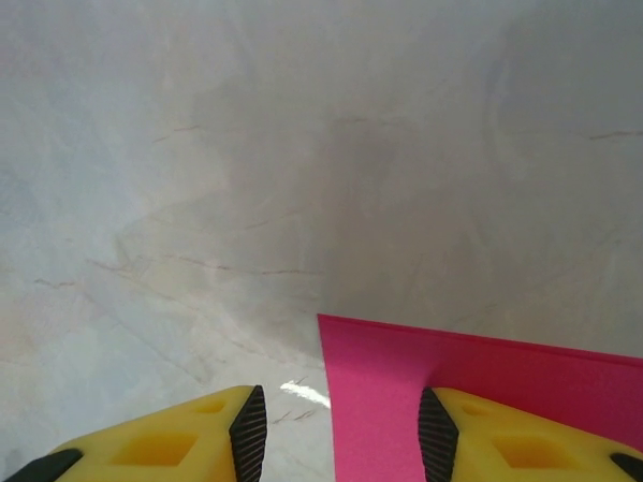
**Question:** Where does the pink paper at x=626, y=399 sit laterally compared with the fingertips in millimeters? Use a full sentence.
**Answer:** Laterally, the pink paper lies away from the gripper tips by 49 mm right.

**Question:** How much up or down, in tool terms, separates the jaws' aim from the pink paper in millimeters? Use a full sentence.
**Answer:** In the wrist view, the vertical jog that puts the tool tip in line with the pink paper is 17 mm up.

